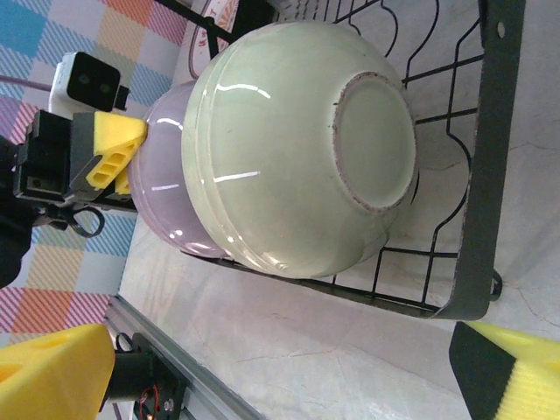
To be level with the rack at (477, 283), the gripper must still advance 6.5cm.
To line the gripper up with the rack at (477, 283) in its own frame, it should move 9.6cm right and 3.2cm down.
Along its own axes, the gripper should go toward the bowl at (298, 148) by 0.8cm right and 3.0cm up.
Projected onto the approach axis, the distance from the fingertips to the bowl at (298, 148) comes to 8.2cm.
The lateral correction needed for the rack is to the right.
